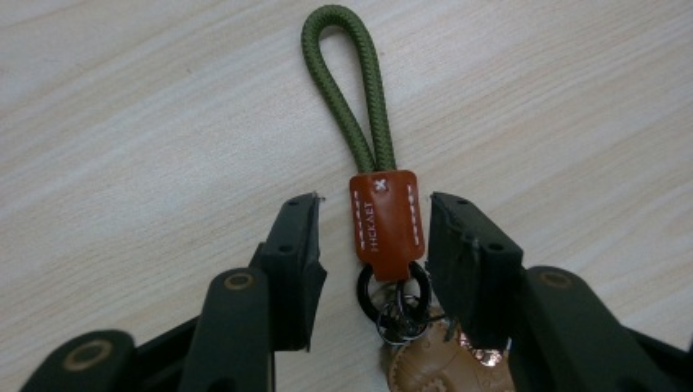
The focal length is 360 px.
1. Tell me the distance from the viewpoint to point column 523, row 209. [mm]
144
2. Depth estimate for the brown leather charm at column 433, row 368, please. [mm]
125
3. Estimate the camera's range to point column 621, row 188. [mm]
148
4. How far back from the lens is point column 87, row 317 (mm)?
127
